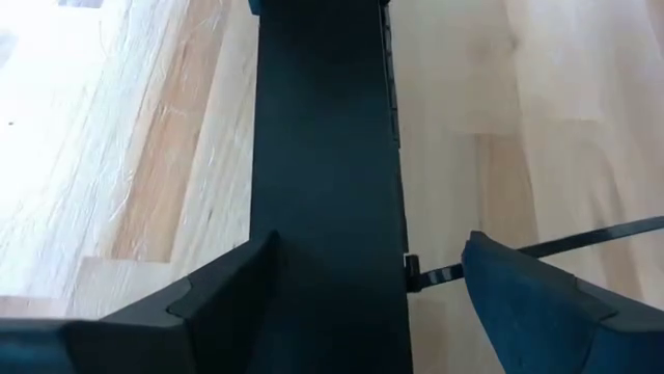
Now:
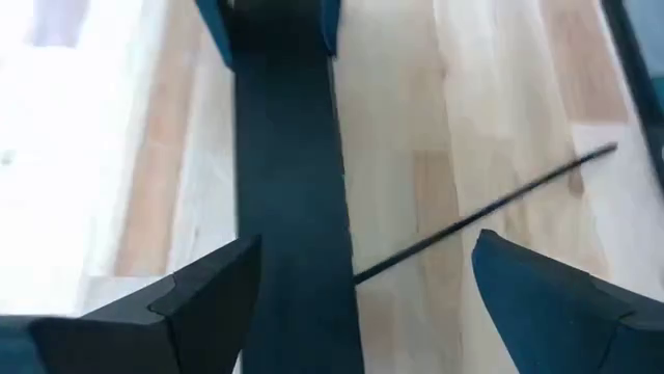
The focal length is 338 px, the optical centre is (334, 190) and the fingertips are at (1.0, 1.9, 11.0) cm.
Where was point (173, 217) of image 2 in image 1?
[185, 192]
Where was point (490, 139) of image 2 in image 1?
[571, 122]
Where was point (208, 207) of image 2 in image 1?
[224, 182]
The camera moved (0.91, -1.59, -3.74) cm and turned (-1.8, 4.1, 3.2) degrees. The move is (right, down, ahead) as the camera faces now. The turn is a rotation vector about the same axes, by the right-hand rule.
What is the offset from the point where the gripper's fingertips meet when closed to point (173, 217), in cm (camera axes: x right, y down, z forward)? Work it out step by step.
Match in image 1: (185, 192)
Lens distortion: small
Without the rotation = (185, 192) rotated by (1.8, -4.1, -3.2) degrees = (155, 191)
Shift in y = 191 − 217 = -26 px
Pixels from centre = 191 − 190 = 1 px
Depth = (focal length × move down − pixels from centre × move ahead) / shift = (338 × (-1.59) − 1 × (-3.74)) / (-26) = (-537.42 − (-3.74)) / (-26) = -533.68 / (-26) = 20.5 cm
Right of the camera = (x − centre x) × depth / focal length = (173 − 334) × 20.5 / 338 = -9.8 cm
Down from the camera = (y − centre y) × depth / focal length = (217 − 190) × 20.5 / 338 = 1.6 cm
From the fingertips = (right, down, depth) − fingertips = (-9.8, 1.6, 20.5) − (1.0, 1.9, 11.0) = (-10.8, -0.3, 9.5) cm
Would the fingertips close on that exact spot? no
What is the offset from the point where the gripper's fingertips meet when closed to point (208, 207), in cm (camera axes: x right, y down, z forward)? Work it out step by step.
Match in image 1: (224, 182)
Lens distortion: small
Without the rotation = (224, 182) rotated by (1.8, -4.1, -3.2) degrees = (196, 178)
Shift in y = 178 − 207 = -29 px
Pixels from centre = 178 − 190 = -12 px
Depth = (focal length × move down − pixels from centre × move ahead) / shift = (338 × (-1.59) − (-12) × (-3.74)) / (-29) = (-537.42 − 44.88) / (-29) = -582.3 / (-29) = 20.1 cm
Right of the camera = (x − centre x) × depth / focal length = (208 − 334) × 20.1 / 338 = -7.5 cm
Down from the camera = (y − centre y) × depth / focal length = (207 − 190) × 20.1 / 338 = 1.0 cm
From the fingertips = (right, down, depth) − fingertips = (-7.5, 1.0, 20.1) − (1.0, 1.9, 11.0) = (-8.5, -0.9, 9.1) cm
Would the fingertips close on that exact spot? no
